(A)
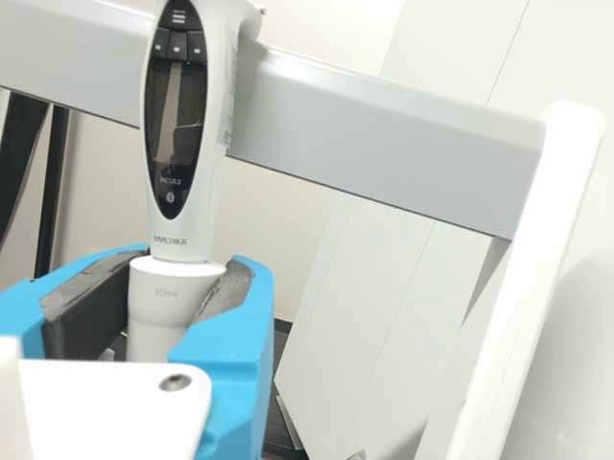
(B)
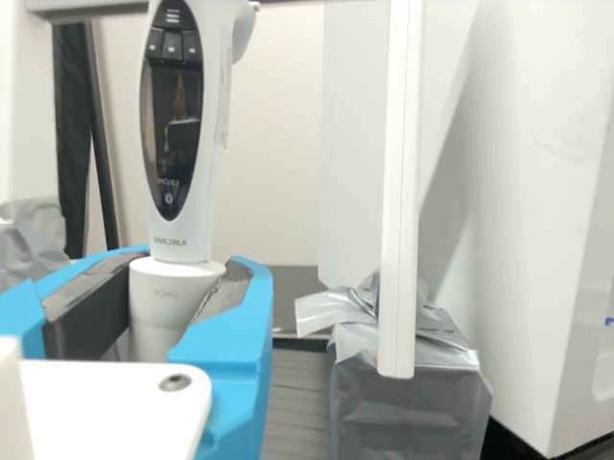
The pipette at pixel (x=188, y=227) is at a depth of 12 cm.
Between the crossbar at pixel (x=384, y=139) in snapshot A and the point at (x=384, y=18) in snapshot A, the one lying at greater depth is the point at (x=384, y=18) in snapshot A.
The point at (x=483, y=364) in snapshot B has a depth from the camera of 31 cm.
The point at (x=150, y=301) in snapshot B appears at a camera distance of 12 cm.
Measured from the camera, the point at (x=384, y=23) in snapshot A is 91 cm away.
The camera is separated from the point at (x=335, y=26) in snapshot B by 48 cm.
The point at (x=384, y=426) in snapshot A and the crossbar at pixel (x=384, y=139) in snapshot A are 25 cm apart.
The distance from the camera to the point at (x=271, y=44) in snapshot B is 106 cm.
